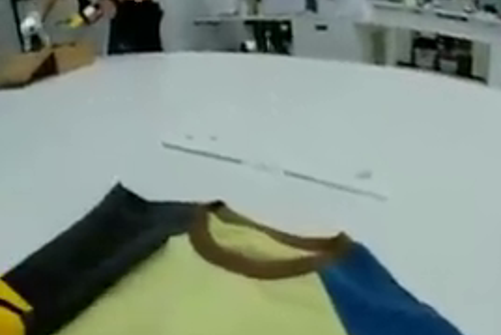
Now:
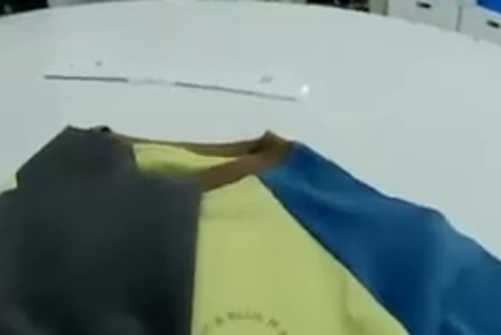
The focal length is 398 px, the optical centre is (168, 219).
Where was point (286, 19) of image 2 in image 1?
[383, 88]
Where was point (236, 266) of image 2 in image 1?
out of view
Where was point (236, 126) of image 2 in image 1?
[315, 219]
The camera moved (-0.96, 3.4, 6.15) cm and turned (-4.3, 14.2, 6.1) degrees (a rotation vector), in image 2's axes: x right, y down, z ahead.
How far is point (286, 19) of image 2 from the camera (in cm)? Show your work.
Same point in image 1: (383, 88)
Lens distortion: too large to triangulate
Depth ≈ 61.6 cm
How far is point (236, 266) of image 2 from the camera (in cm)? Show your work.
Same point in image 1: out of view, so can't triangulate
Depth ≈ 16.6 cm
